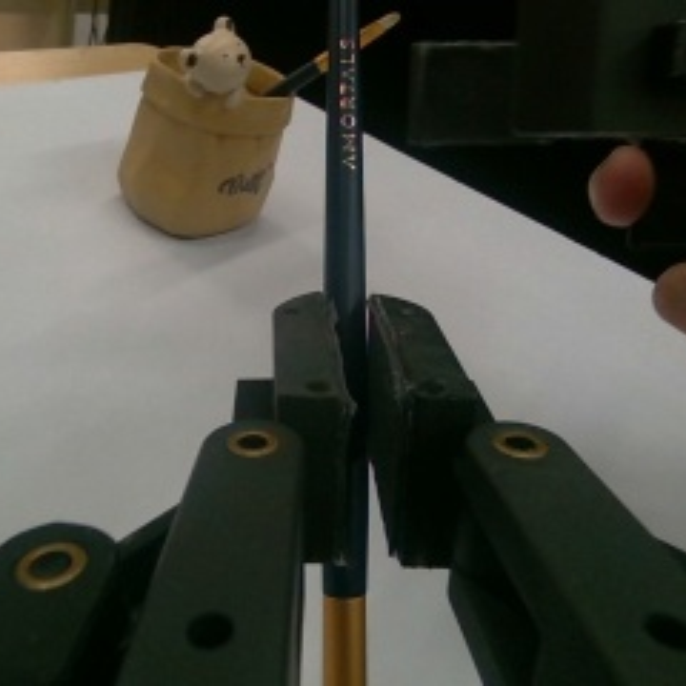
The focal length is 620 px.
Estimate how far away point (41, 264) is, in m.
0.281
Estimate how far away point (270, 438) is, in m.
0.072
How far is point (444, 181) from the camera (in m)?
0.488
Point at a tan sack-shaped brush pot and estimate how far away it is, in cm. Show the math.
Location: (195, 172)
Endpoints: (133, 127), (271, 164)
Span in pixels = sqrt((271 - 133)^2 + (164 - 127)^2) = 143 px
True span: about 7.2 cm
Depth = focal length * true span / span in pixels = 620 * 7.2 / 143 = 31.2 cm
